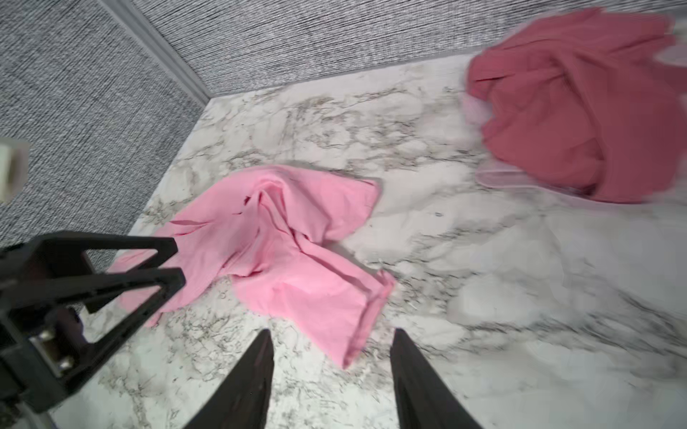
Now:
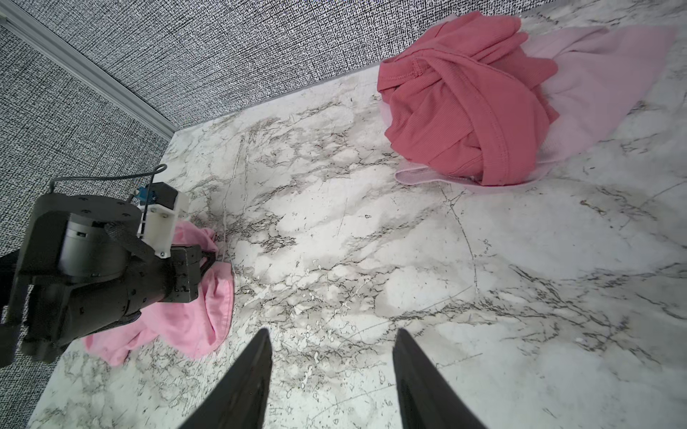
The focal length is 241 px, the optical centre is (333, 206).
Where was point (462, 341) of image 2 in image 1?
[555, 365]
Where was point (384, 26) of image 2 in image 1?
[466, 14]
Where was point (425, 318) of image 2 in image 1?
[508, 333]
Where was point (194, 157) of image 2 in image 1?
[233, 127]
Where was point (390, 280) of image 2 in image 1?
[465, 286]
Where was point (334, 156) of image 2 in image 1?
[398, 145]
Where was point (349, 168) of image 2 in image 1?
[416, 160]
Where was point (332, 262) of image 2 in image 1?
[395, 258]
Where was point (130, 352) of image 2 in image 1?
[161, 315]
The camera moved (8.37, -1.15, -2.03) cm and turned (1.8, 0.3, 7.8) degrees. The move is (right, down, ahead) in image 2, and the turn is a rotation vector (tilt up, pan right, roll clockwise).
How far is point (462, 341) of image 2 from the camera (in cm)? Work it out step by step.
In image 1: (555, 365)
Lens distortion: small, but non-square pixels can throw off triangulation
Estimated depth ≈ 22.0 cm
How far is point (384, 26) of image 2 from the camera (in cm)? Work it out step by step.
In image 1: (466, 14)
Lens distortion: small, but non-square pixels can throw off triangulation
Estimated depth ≈ 41.8 cm
